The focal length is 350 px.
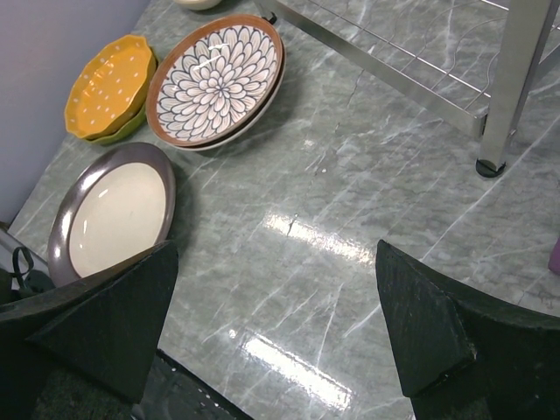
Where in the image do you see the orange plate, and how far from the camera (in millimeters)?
(109,83), 585 millimeters

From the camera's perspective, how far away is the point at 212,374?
35.0 centimetres

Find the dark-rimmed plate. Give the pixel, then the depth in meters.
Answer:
(115, 214), 0.477 meters

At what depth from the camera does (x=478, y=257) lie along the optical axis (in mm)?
292

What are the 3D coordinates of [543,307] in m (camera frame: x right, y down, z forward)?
(0.198, 0.077, 0.262)

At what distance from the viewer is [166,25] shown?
0.625 m

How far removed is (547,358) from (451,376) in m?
0.033

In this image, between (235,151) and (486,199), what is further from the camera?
(235,151)

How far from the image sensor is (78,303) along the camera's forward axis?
0.268 feet

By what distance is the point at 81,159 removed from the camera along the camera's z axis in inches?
22.85

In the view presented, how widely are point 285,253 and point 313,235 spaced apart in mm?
35

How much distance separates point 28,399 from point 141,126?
1.751ft

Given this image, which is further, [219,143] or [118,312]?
[219,143]

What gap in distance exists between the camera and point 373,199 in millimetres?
349

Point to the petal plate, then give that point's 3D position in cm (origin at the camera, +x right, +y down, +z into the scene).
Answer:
[217, 80], at (-9.7, -17.8, 48.0)

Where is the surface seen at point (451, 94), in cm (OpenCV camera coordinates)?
(17.3, -11.9, 35.7)

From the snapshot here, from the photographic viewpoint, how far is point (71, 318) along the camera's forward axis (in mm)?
78

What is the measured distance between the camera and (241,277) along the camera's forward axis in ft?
1.232

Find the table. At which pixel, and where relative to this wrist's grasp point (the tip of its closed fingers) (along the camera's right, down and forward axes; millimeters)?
(280, 325), offset (-1, 97, 191)

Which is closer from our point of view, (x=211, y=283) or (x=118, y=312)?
(x=118, y=312)

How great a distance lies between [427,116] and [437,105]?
0.240 feet
